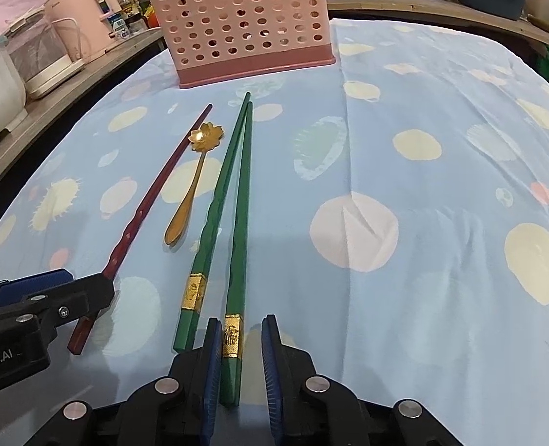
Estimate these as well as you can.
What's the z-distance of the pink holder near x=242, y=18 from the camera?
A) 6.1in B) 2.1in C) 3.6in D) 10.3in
D) 10.3in
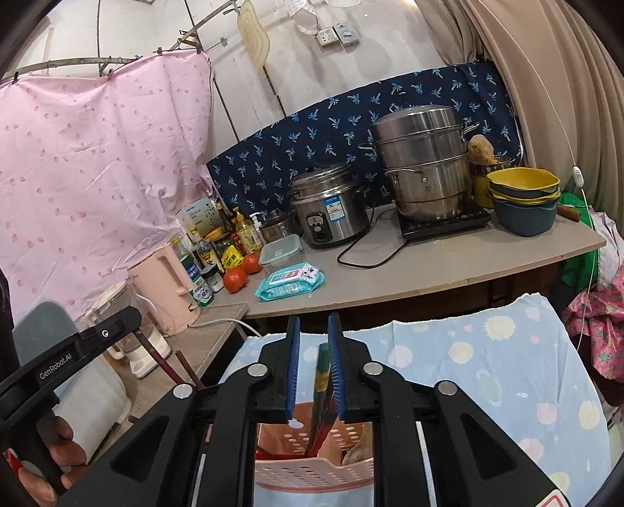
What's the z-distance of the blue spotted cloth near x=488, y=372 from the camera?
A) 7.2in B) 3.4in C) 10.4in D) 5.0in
C) 10.4in
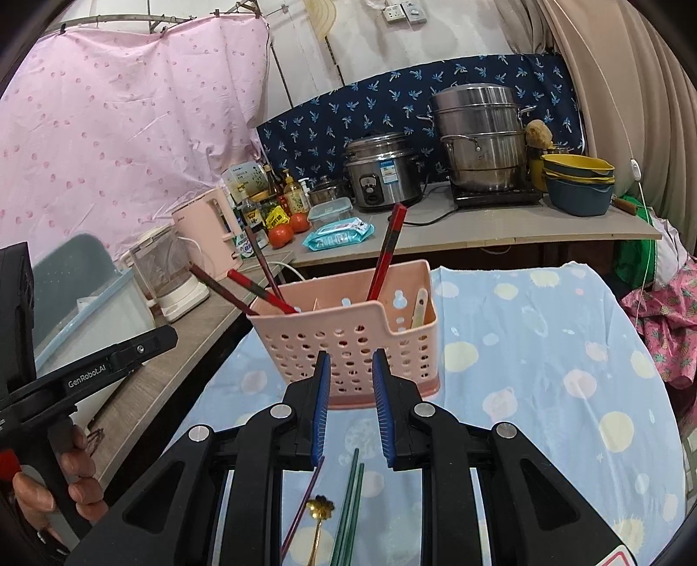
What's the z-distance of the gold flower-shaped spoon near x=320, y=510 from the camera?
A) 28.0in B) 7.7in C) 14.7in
B) 7.7in
